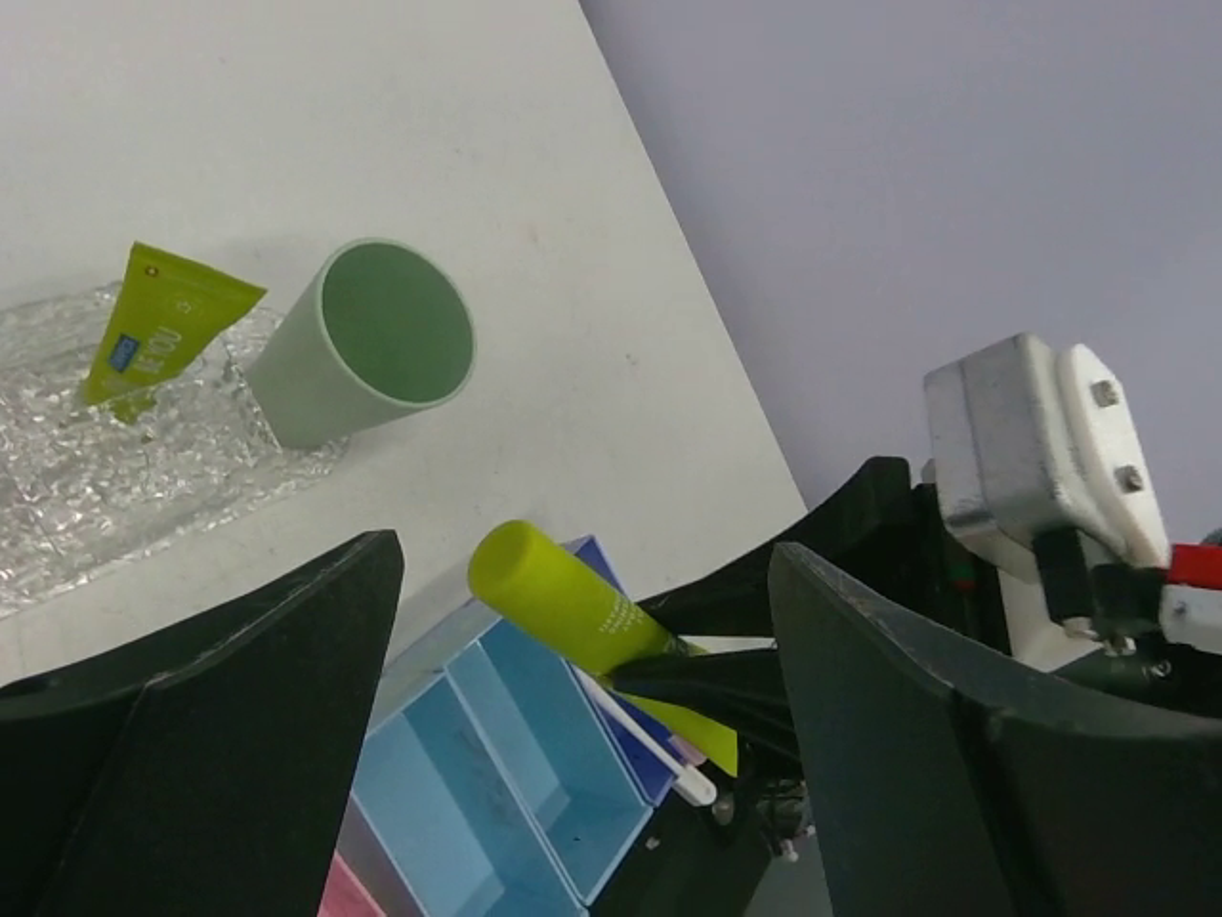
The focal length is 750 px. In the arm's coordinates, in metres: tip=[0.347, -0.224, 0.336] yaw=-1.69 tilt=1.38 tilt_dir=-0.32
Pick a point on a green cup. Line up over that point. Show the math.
Green cup: at (375, 344)
Where the gripper would land: (123, 685)
Gap right in the picture ~ 0.068 m
Gap up in the picture ~ 0.194 m
Picture right, in the arm's axes = (cos(yaw), sin(yaw)) = (cos(-1.69), sin(-1.69)) = (-0.119, -0.993)
Picture up, in the arm's axes = (-sin(yaw), cos(yaw)) = (0.993, -0.119)
Move = gap right * picture right + gap up * picture up = 0.068 * (-0.119, -0.993) + 0.194 * (0.993, -0.119) = (0.185, -0.091) m
New position = tip + move = (0.347, -0.224) + (0.185, -0.091) = (0.532, -0.315) m
Distance to move = sqrt(0.185**2 + (-0.091)**2) = 0.206 m
Lined up already (within 0.02 m)? 0.206 >= 0.02, so no
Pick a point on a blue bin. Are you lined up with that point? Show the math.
Blue bin: at (524, 698)
Where the gripper would land: (123, 685)
Gap right in the picture ~ 0.235 m
Gap up in the picture ~ 0.015 m
Picture right, in the arm's axes = (cos(yaw), sin(yaw)) = (cos(-1.69), sin(-1.69)) = (-0.119, -0.993)
Picture up, in the arm's axes = (-sin(yaw), cos(yaw)) = (0.993, -0.119)
Move = gap right * picture right + gap up * picture up = 0.235 * (-0.119, -0.993) + 0.015 * (0.993, -0.119) = (-0.013, -0.235) m
New position = tip + move = (0.347, -0.224) + (-0.013, -0.235) = (0.334, -0.459) m
Distance to move = sqrt((-0.013)**2 + (-0.235)**2) = 0.235 m
Lined up (within 0.02 m)? 0.235 >= 0.02, so no
